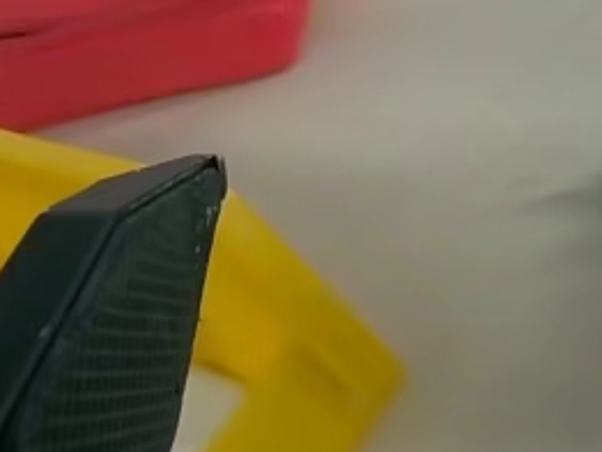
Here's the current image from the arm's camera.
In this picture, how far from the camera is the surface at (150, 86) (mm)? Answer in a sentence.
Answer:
The surface at (150, 86) sits 442 mm from the camera.
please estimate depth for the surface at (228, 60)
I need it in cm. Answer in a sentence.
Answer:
The depth of the surface at (228, 60) is 43.7 cm.
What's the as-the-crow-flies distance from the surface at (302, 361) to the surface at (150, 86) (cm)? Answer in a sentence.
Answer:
The surface at (302, 361) and the surface at (150, 86) are 25.5 cm apart.
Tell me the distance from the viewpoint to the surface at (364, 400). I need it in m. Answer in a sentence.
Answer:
Along the camera's viewing axis, the surface at (364, 400) is 0.235 m out.
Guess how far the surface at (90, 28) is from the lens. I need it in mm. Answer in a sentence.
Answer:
From where the picture was taken, the surface at (90, 28) is about 427 mm away.
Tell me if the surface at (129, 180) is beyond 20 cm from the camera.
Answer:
no
